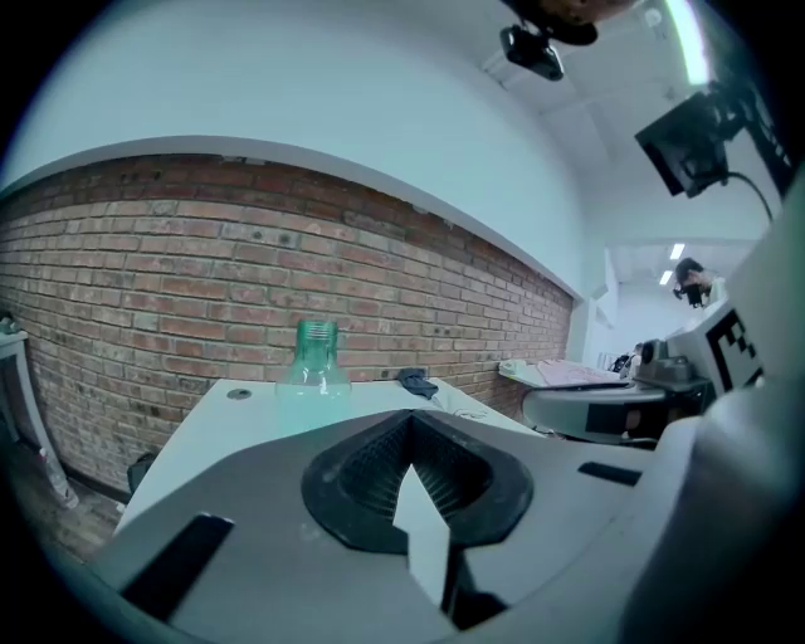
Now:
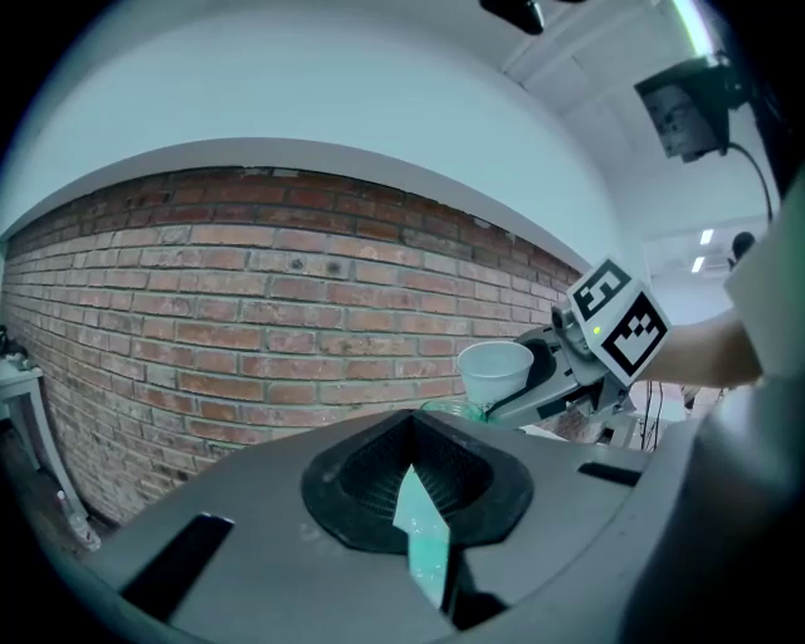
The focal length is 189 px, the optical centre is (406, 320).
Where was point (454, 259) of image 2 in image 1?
[388, 238]
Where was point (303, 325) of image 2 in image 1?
[258, 281]
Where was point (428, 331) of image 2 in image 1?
[357, 294]
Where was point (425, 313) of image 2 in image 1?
[356, 280]
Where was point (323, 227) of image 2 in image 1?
[280, 206]
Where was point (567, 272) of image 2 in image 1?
[510, 261]
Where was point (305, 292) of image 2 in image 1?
[261, 257]
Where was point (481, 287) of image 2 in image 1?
[410, 263]
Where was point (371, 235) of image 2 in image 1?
[317, 215]
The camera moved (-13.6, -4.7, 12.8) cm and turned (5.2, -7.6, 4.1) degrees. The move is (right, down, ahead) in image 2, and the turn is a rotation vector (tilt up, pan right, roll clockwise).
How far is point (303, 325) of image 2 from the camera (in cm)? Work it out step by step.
Same point in image 1: (258, 281)
Lens distortion: too large to triangulate
Depth ≈ 37.8 cm
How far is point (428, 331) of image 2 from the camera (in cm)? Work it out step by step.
Same point in image 1: (357, 294)
Lens distortion: small
With the camera's turn undone = (357, 294) rotated by (-5.2, 7.6, -4.1) degrees = (382, 314)
Disparity in x = 382 − 428 = -46 px
Pixels from centre = 382 − 406 = -24 px
Depth = (focal length × move right − pixels from centre × move ahead) / disparity = (189 × (-13.6) − (-24) × 12.8) / (-46) = (-2570.4 − (-307.2)) / (-46) = -2263.2 / (-46) = 49.2 cm
